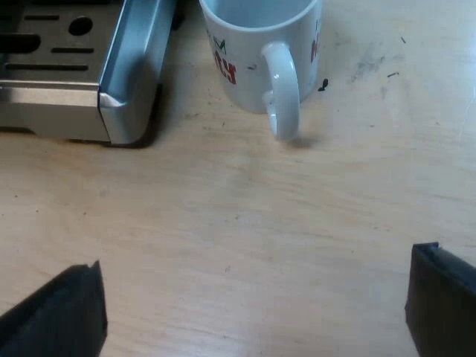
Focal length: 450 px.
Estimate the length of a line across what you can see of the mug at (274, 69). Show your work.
Real span ≈ 7.8 cm
Opposite edges: (219, 69), (317, 69)
Apparent span = 317 − 219 = 98 px
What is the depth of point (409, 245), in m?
0.312
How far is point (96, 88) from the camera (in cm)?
32.6
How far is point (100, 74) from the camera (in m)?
0.330
